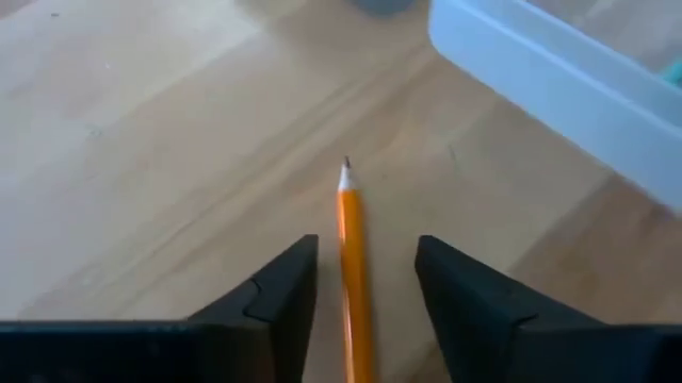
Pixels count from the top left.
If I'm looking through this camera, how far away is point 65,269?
The depth is 0.104 meters.
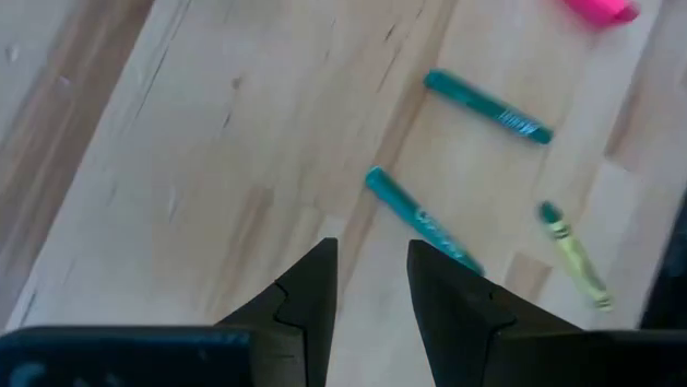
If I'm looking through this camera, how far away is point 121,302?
The depth is 0.107 meters.
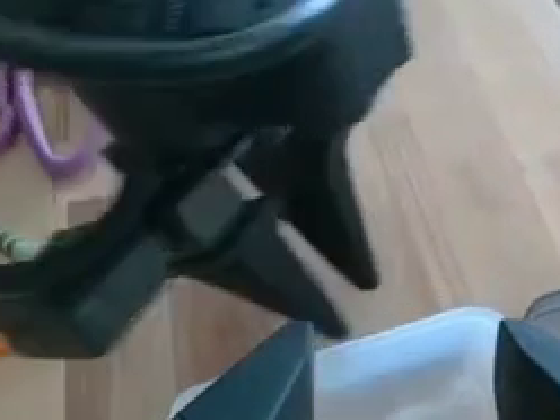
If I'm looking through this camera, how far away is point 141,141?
The depth is 0.222 meters.
